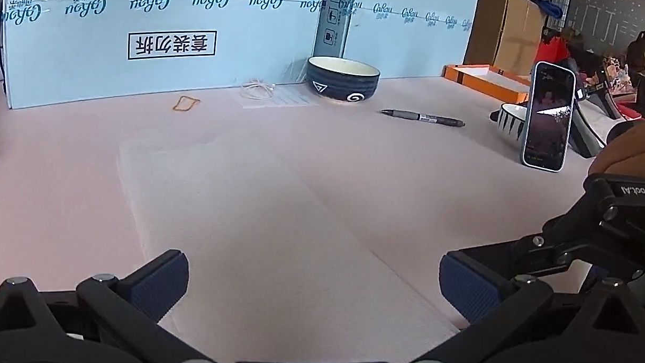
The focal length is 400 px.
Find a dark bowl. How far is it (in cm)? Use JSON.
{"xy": [332, 77], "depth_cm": 56.1}
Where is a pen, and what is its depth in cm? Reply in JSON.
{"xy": [391, 112], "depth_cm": 57.9}
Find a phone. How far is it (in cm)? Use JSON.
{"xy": [550, 96], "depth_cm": 48.3}
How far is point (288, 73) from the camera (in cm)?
63.6
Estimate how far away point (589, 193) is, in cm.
13.0
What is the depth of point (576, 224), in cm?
13.3
